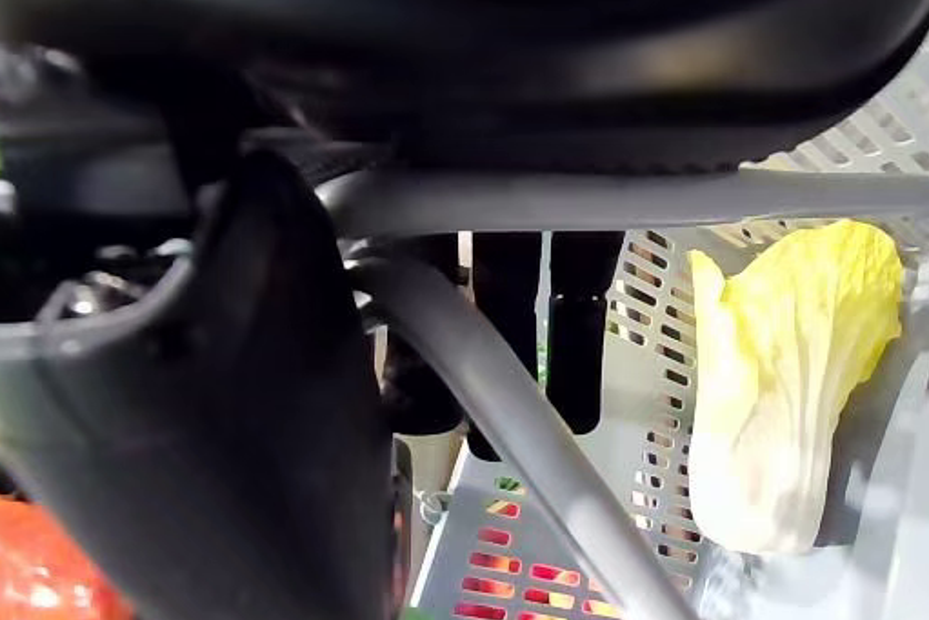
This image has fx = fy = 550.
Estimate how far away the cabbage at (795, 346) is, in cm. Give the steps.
Real size ≈ 14.5 cm
Endpoints: (795, 231), (795, 551)
Size in the image = 551 - 231 = 320 px
Depth = focal length · real size / size in the image = 550 · 14.5 / 320 = 24.9 cm
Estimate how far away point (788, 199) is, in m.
0.094
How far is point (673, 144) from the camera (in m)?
0.064
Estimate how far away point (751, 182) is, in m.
0.088
